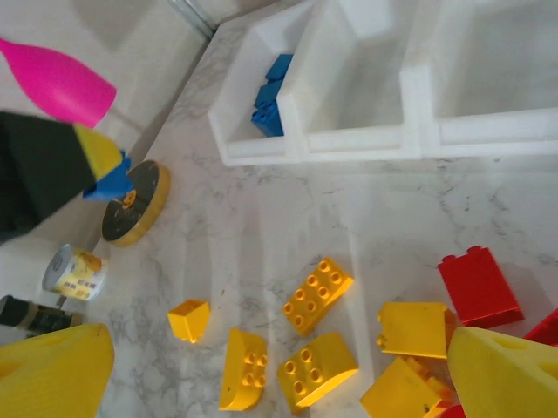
Report the depth value at the small tin @ (x=74, y=272). I need it in m. Roughly is fine. Leave out the unit. 0.50
what is distance of pixel (x=141, y=233) to the camera
I need it in m. Roughly is fine. Leave out the unit. 0.52
Need to know if pixel (x=360, y=386) is further from the camera than pixel (x=238, y=351). No
i need the depth for pixel (x=344, y=293)
I need it in m. Roughly is fine. Leave out the unit. 0.29
Who's farther from the camera here, pixel (x=543, y=400) or pixel (x=119, y=45)? pixel (x=119, y=45)
